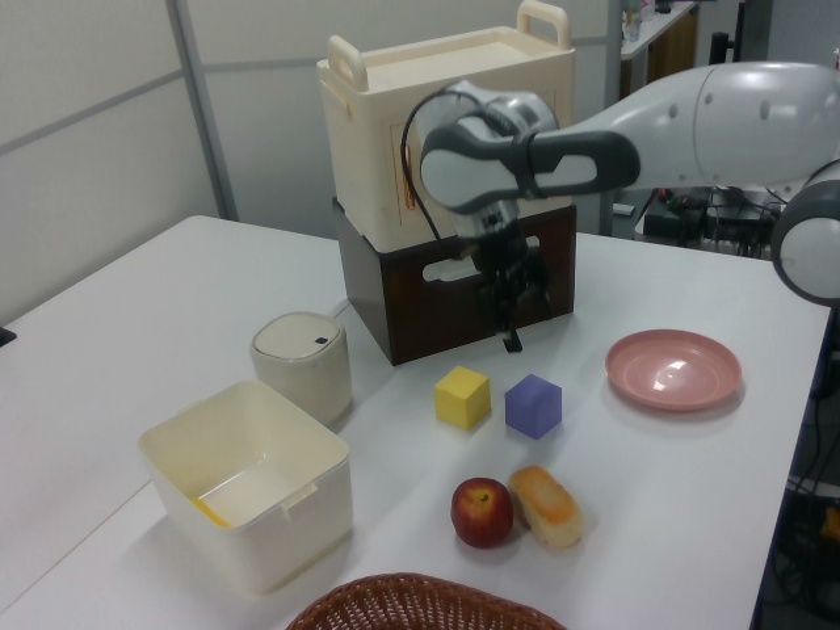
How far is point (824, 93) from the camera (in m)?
0.65
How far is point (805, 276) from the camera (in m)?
0.63
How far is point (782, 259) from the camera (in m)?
0.65
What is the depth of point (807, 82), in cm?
65.3
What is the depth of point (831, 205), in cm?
61.1
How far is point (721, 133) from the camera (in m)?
0.69
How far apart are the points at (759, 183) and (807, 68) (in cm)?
10.1
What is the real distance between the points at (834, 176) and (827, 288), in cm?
9.2
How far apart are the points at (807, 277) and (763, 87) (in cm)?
16.7
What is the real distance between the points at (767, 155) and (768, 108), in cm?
3.9
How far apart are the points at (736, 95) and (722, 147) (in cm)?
4.5
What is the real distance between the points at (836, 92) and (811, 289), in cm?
16.4
